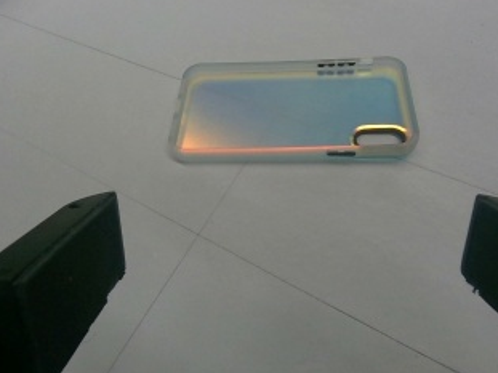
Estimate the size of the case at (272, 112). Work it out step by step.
Physical span ~ 15.6 cm
Endpoints: (174, 116), (414, 107)
Span in the image = sqrt((414 - 174)**2 + (116 - 107)**2) = 240 px
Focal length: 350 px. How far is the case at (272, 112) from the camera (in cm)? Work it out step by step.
Depth = focal length * physical span / span in the image = 350 * 15.6 / 240 = 22.8 cm
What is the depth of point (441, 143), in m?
0.203
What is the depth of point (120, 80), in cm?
26.0
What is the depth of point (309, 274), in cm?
17.7
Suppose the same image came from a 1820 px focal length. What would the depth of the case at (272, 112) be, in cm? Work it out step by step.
Depth = focal length * physical span / span in the image = 1820 * 15.6 / 240 = 118.3 cm
